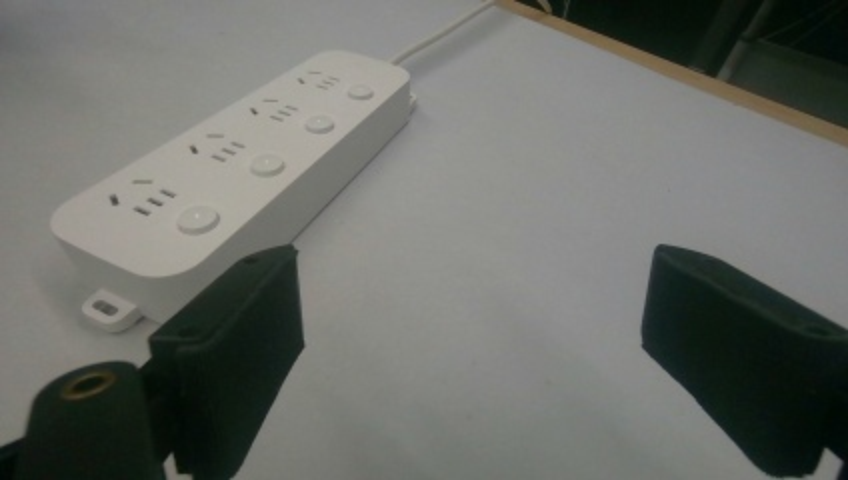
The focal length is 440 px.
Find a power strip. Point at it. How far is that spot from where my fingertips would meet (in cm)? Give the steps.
Where the fingertips would meet: at (457, 265), depth ≈ 11.2 cm
Power strip: at (217, 199), depth ≈ 18.1 cm
Forward = object depth − fingertip depth = 18.1 − 11.2 = 6.9 cm
Right of the fingertips ≈ -9.5 cm
Down from the fingertips ≈ -2.4 cm
Total distance = √(forward² + right² + down²) = √(6.9² + (-9.5)² + (-2.4)²) = 12.0 cm
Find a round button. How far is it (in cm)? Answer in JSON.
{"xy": [199, 219], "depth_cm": 17.0}
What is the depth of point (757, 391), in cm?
7.0
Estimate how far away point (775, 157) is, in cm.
31.6
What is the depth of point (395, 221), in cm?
22.8
